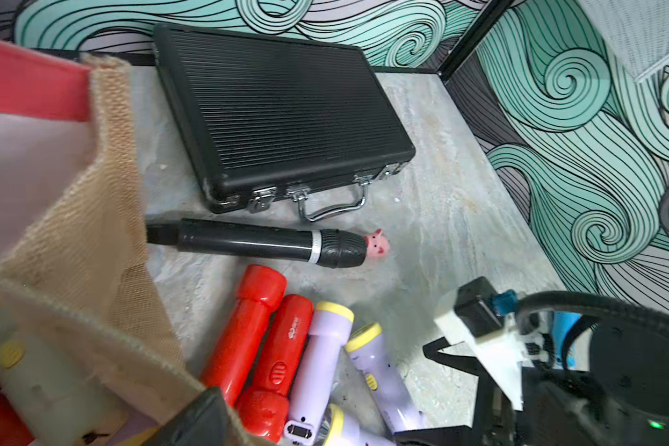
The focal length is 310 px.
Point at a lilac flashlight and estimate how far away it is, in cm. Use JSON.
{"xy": [333, 318], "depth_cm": 33.1}
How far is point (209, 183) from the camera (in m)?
0.31
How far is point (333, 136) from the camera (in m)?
0.40
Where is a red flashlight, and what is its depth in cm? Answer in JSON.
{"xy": [261, 289], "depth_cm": 30.9}
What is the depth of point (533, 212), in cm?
74.5
